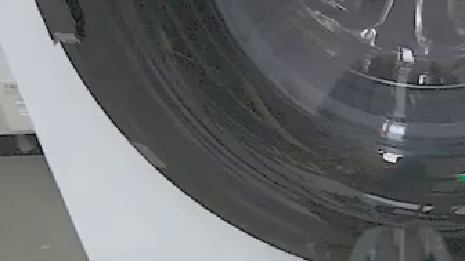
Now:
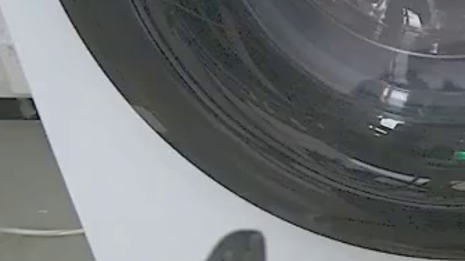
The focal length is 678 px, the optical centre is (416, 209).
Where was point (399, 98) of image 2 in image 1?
[397, 132]
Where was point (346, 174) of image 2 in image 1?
[347, 207]
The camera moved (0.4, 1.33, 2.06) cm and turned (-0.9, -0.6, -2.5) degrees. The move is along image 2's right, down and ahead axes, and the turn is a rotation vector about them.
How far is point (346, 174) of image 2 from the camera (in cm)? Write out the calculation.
Same point in image 1: (347, 207)
Lens distortion: small
With the camera's turn undone = (347, 207) rotated by (0.9, 0.6, 2.5) degrees = (355, 194)
Disparity in y = 194 − 174 = 20 px
Pixels from centre = 194 − 209 = -15 px
Depth = (focal length × move down − pixels from centre × move ahead) / disparity = (678 × 1.33 − (-15) × 2.06) / 20 = (901.74 − (-30.9)) / 20 = 932.64 / 20 = 46.6 cm
